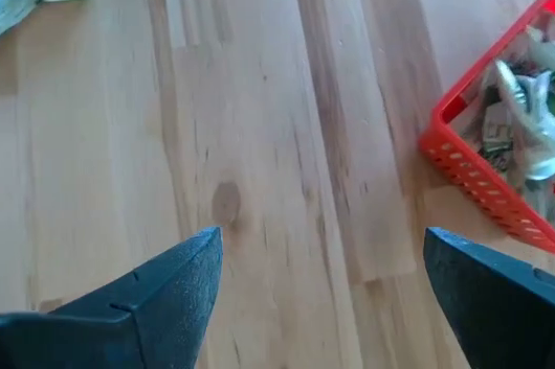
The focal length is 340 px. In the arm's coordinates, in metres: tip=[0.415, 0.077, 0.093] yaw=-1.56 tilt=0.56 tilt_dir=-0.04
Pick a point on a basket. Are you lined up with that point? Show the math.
Basket: pixel (522, 159)
Where the gripper would land: (308, 245)
Gap right in the image ≈ 0.111 m
Gap up in the image ≈ 0.045 m
Image right, in the arm's axes = (cos(yaw), sin(yaw)) = (cos(-1.56), sin(-1.56)) = (0.011, -1.000)
Image up, in the arm's axes = (-sin(yaw), cos(yaw)) = (1.000, 0.011)
Move = gap right · image right + gap up · image up = 0.111 · (0.011, -1.000) + 0.045 · (1.000, 0.011) = (0.046, -0.111) m
Target = tip + move = (0.415, 0.077) + (0.046, -0.111) = (0.461, -0.034) m
Distance to move = √(0.046² + (-0.111)²) = 0.120 m
Lined up (within 0.02 m)? 0.120 ≥ 0.02, so no
